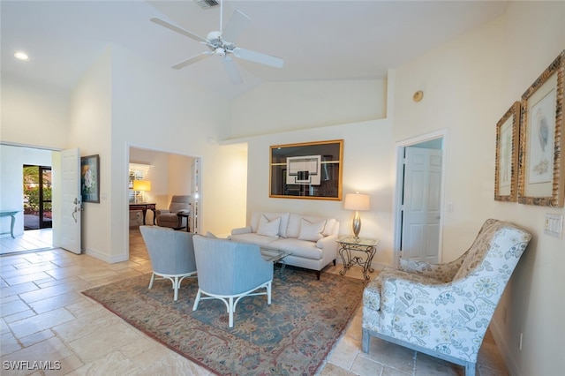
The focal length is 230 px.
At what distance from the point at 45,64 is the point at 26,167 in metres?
4.91

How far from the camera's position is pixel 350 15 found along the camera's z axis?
2703mm

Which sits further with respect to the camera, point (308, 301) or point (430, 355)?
point (308, 301)

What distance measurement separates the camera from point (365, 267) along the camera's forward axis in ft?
11.7

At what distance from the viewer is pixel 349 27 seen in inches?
115

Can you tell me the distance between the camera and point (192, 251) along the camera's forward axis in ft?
9.62

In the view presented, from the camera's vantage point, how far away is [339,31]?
301 cm

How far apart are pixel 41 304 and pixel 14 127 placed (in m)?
3.55

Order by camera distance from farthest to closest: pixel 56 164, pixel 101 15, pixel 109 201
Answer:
1. pixel 56 164
2. pixel 109 201
3. pixel 101 15

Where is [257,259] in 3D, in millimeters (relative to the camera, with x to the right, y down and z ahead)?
(-267, 764, 2490)

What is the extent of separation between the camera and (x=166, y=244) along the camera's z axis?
2764mm

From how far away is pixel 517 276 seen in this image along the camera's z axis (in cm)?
182

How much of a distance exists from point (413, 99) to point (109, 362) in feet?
14.9

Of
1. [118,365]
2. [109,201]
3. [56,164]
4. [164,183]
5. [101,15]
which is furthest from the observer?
[164,183]

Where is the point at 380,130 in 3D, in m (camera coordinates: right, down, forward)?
(1.68, -0.99, 4.01)

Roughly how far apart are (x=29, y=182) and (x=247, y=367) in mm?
9624

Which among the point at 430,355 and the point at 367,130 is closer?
the point at 430,355

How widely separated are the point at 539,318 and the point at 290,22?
3623 millimetres

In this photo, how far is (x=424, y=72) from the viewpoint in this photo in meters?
3.29

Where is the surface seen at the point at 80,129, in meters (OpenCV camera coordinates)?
(-3.99, -1.16, 4.64)

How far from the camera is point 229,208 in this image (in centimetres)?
644

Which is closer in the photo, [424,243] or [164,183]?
[424,243]

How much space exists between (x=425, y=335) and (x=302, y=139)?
3.79 meters
